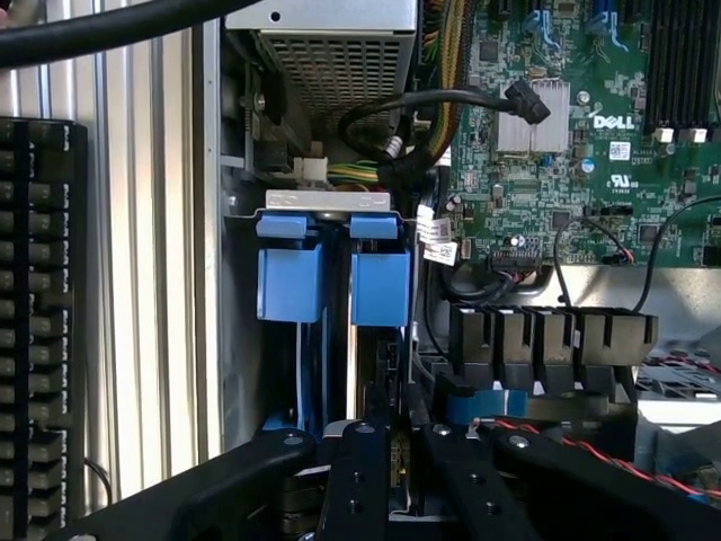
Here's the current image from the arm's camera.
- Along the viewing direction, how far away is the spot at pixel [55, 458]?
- 307 mm
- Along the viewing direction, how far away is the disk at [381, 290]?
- 162 mm
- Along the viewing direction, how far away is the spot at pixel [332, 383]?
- 211 mm
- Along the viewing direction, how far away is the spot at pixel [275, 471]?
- 95 mm
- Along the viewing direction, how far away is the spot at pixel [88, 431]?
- 340 mm
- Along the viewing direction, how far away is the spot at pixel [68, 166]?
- 297 mm
